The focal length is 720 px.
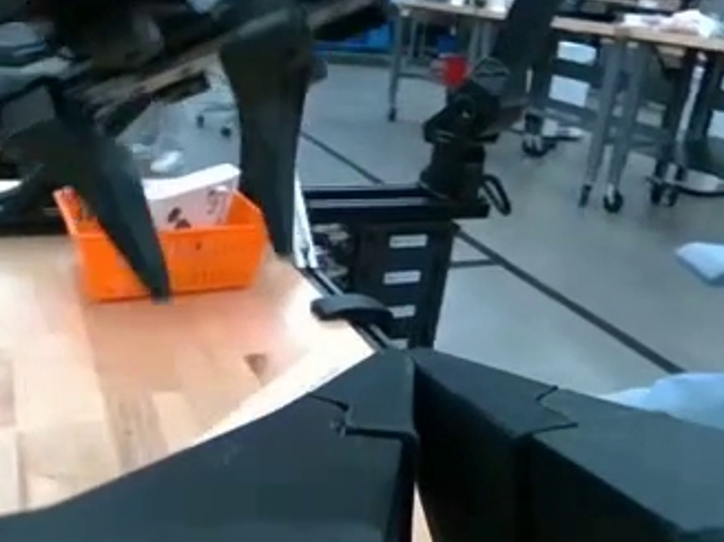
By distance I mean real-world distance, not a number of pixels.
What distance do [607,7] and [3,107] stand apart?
4.584 m

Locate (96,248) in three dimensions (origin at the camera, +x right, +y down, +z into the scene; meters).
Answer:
(-0.192, -0.016, 0.508)

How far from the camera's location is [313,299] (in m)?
0.557

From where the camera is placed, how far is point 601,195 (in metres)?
4.293

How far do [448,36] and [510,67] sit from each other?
474.6cm

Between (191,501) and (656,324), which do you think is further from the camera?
(656,324)

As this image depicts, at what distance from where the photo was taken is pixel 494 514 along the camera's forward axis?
0.239 feet

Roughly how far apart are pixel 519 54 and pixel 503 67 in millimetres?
20

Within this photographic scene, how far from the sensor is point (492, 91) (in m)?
0.755

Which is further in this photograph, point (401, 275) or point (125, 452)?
point (401, 275)

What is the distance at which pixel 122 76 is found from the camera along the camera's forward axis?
0.842ft

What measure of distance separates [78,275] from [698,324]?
2.722m

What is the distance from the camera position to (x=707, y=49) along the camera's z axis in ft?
11.992

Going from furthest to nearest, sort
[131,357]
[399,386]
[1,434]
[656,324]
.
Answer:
[656,324] → [131,357] → [1,434] → [399,386]

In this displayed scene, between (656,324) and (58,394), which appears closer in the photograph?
(58,394)

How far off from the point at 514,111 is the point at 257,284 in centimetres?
36.0

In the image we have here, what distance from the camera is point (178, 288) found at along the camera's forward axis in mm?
546

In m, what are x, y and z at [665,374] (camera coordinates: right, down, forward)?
(0.984, 0.337, 2.377)

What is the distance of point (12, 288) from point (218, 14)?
364 mm

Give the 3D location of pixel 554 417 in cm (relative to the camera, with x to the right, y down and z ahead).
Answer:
(1.9, 1.4, 7.2)

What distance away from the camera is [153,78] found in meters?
0.260

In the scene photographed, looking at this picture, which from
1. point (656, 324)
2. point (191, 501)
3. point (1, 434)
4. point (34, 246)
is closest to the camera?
point (191, 501)

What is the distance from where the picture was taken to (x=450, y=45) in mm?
5233
